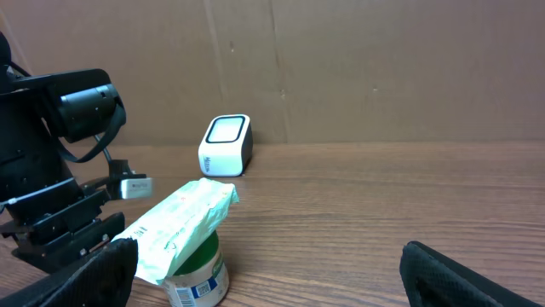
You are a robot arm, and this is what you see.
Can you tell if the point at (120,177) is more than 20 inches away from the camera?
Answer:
no
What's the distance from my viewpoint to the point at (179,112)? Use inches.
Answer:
That's 28 inches.
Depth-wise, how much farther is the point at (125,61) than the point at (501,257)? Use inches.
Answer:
I'd say 16 inches.
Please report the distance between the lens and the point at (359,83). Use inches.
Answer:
22 inches from the camera.
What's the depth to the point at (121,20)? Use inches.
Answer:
It's 25 inches away.
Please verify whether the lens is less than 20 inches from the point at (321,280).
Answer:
yes
